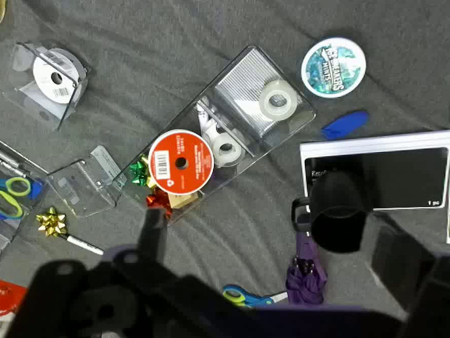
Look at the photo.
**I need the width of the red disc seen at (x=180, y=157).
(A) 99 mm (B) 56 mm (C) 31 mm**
A

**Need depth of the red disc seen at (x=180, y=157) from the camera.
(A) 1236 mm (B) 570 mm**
B

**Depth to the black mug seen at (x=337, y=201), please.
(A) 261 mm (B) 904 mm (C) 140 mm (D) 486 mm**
D

